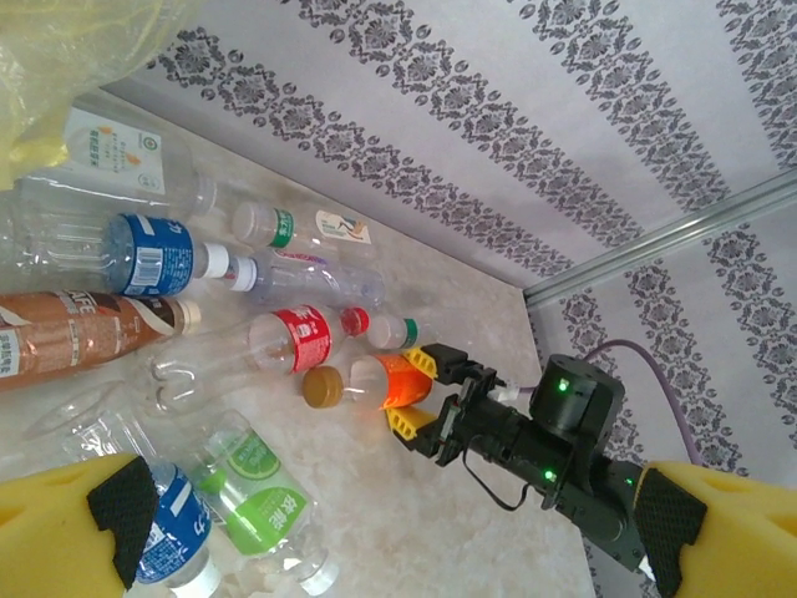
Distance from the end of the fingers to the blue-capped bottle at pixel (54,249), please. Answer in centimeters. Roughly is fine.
~33cm

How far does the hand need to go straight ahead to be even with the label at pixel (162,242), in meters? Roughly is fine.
~0.28m

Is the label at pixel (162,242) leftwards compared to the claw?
Yes

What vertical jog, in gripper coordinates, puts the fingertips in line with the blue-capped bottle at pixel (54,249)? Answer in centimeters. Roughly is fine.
Down: 4cm

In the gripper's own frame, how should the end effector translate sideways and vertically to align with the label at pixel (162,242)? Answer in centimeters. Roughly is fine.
Left: 18cm, down: 5cm

